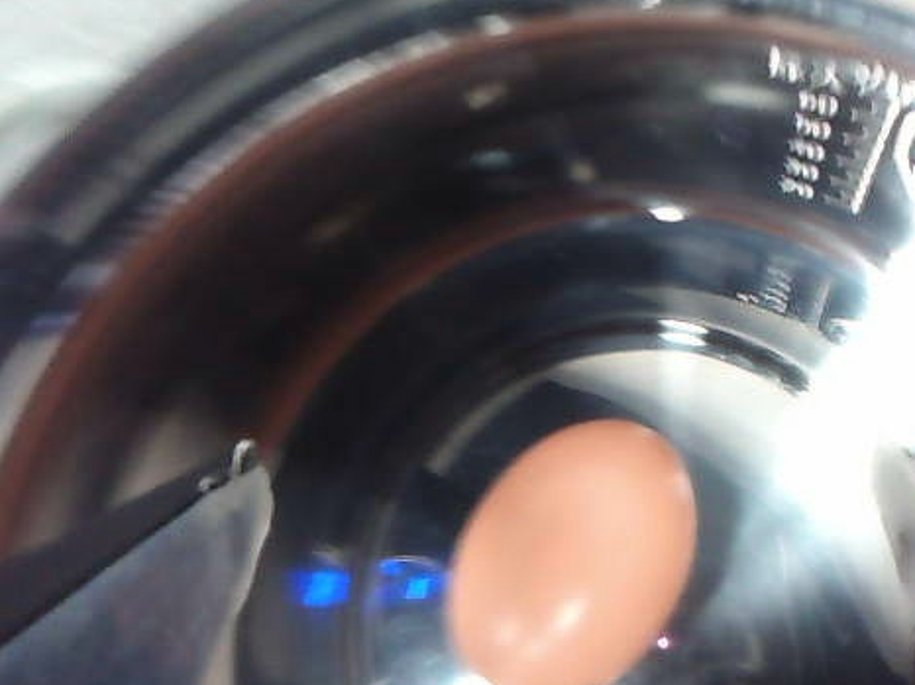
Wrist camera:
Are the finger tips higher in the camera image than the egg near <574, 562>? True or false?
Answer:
true
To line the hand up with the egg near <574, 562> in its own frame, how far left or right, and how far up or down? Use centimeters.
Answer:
0.1 centimeters to the left / 2.9 centimeters down
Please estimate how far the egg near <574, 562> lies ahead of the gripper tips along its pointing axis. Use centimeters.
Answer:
approx. 1.5 centimeters
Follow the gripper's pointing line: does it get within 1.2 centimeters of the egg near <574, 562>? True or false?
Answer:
false
